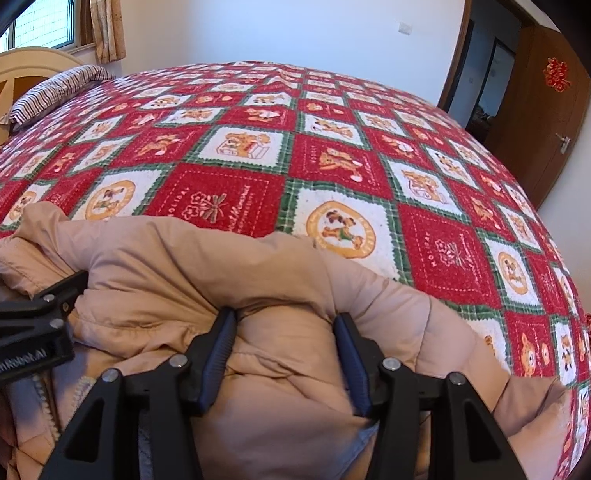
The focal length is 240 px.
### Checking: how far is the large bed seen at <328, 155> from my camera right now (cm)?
23.3 cm

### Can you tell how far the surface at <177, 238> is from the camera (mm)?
112 mm

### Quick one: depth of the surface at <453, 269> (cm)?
15.4 cm

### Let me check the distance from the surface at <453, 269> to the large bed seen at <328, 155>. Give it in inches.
6.3 in

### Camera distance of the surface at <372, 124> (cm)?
33.8 cm

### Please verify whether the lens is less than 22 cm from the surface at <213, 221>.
Yes

